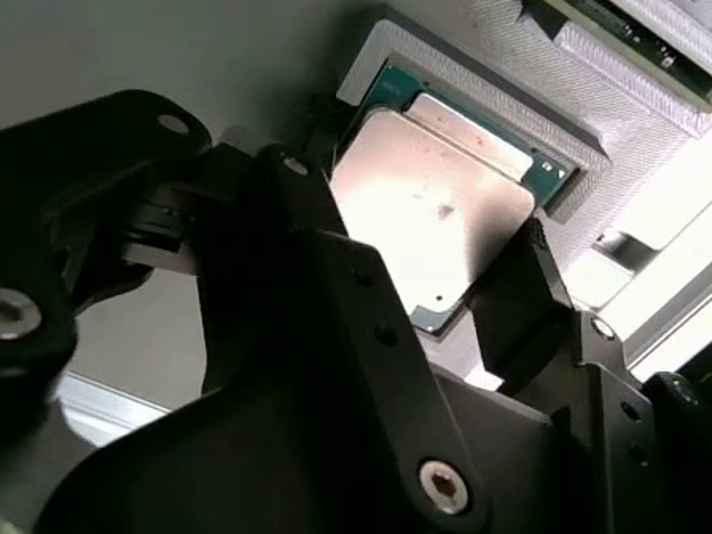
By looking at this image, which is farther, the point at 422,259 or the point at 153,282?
the point at 153,282

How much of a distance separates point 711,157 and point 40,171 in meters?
0.14

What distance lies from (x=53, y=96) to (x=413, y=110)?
0.261 ft

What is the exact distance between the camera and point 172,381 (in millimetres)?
192

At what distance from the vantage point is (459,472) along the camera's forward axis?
7.0 centimetres

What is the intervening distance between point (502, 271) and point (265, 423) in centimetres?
8.6

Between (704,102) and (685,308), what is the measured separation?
0.282ft

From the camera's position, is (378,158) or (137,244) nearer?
(137,244)

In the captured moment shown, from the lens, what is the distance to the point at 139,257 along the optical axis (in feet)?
0.37

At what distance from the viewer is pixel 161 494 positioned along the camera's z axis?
0.199 feet

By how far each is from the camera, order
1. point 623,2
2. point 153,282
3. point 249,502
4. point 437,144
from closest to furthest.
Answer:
point 249,502
point 623,2
point 437,144
point 153,282

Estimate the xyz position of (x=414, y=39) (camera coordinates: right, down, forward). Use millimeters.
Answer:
(11, -43, 122)

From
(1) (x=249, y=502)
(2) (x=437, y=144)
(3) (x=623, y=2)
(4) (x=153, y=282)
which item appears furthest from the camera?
(4) (x=153, y=282)

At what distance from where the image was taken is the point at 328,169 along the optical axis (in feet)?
0.45

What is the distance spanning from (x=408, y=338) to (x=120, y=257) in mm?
55

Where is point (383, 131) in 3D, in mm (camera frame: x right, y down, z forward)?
(6, -27, 129)

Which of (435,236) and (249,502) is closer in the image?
(249,502)

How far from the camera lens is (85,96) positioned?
0.465 ft

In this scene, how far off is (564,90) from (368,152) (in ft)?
0.15

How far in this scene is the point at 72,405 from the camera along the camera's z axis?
0.686ft

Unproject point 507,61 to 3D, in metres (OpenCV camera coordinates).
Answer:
(0.032, -0.043, 0.134)

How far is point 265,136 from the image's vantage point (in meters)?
0.15

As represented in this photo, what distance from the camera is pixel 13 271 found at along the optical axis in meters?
0.07
